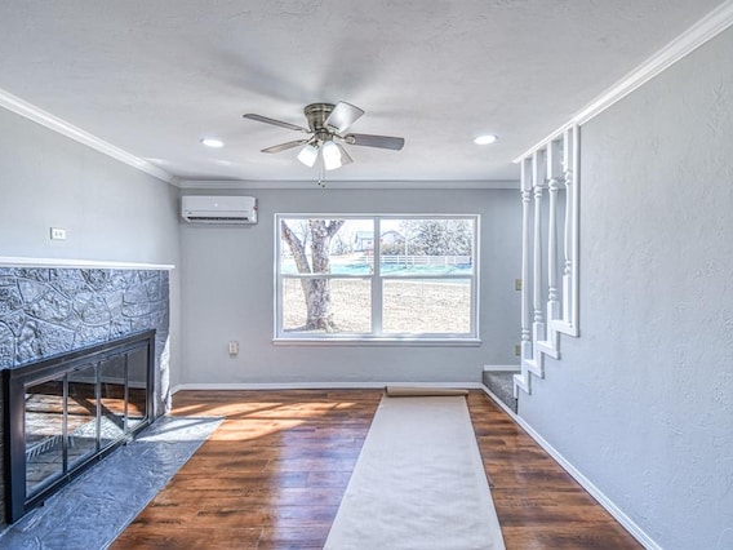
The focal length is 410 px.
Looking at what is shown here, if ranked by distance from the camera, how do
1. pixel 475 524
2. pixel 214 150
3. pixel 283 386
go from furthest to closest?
pixel 283 386 → pixel 214 150 → pixel 475 524

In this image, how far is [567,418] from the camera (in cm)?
274

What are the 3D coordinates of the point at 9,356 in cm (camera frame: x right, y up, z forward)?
(-183, -42, 211)

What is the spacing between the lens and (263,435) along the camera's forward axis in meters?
3.29

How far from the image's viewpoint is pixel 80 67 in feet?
6.38

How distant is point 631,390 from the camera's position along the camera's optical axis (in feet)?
6.91

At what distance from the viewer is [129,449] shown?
3.02 metres

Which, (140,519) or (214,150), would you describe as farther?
(214,150)

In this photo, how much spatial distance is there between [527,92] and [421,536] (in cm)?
236

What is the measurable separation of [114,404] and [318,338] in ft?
6.66

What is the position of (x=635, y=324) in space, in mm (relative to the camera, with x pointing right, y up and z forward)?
(1337, -247, 2075)

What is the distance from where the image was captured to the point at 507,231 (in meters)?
4.52

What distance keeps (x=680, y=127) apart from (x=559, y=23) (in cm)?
72

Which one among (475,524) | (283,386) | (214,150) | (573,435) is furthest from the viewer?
(283,386)

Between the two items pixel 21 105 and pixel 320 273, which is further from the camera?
pixel 320 273

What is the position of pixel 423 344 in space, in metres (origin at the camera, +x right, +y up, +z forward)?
(0.63, -0.76, 4.54)

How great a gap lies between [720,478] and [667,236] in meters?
0.98

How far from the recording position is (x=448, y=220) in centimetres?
462

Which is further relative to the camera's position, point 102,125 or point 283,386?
point 283,386

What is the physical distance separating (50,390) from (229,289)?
219 centimetres

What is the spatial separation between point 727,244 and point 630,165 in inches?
28.0

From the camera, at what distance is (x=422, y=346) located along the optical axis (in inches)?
179

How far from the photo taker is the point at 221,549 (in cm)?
197
